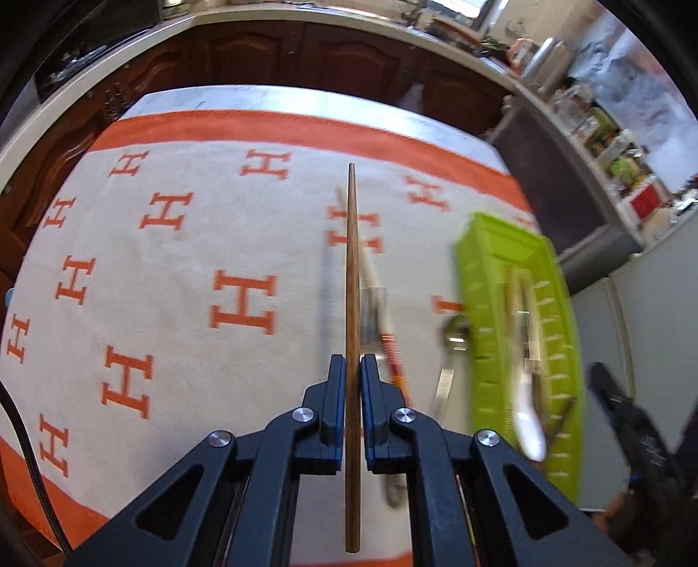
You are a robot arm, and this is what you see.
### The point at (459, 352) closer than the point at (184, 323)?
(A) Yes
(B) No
(B) No

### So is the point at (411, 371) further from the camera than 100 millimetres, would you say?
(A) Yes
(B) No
(A) Yes

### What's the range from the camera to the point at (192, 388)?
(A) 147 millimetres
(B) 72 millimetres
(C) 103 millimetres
(A) 147 millimetres

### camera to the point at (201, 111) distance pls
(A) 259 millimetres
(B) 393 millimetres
(A) 259 millimetres

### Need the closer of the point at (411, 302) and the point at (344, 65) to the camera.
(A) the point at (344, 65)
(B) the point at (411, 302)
(B) the point at (411, 302)

